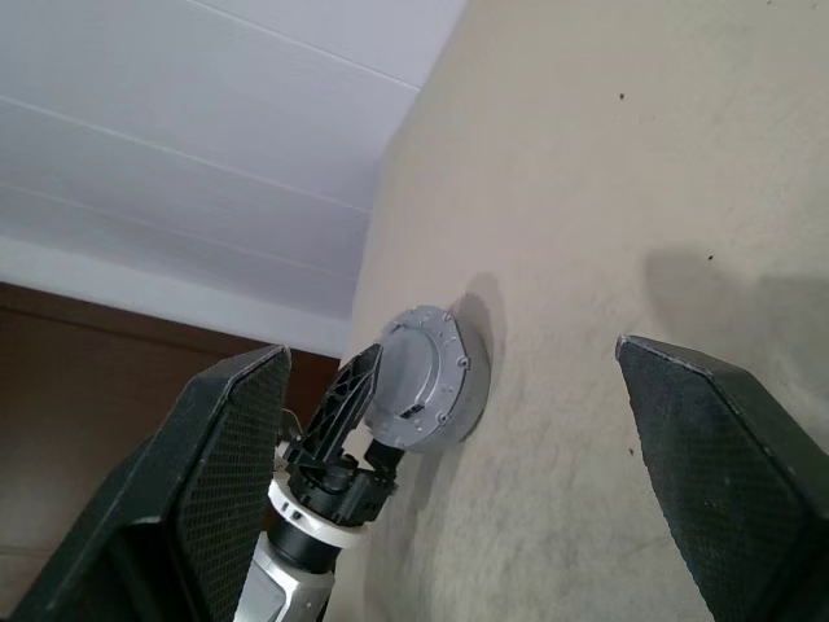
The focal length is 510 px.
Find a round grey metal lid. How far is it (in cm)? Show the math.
Location: (433, 379)
Edge pixels: (417, 450), (443, 310)
Size in pixels = sqrt((443 - 417)**2 + (450 - 310)**2) = 142 px
Physical size ~ 8.8 cm
Depth = focal length * physical size / size in pixels = 510 * 8.8 / 142 = 31.6 cm
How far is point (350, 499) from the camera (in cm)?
30.3
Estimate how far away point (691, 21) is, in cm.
20.4
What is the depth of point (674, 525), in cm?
8.3
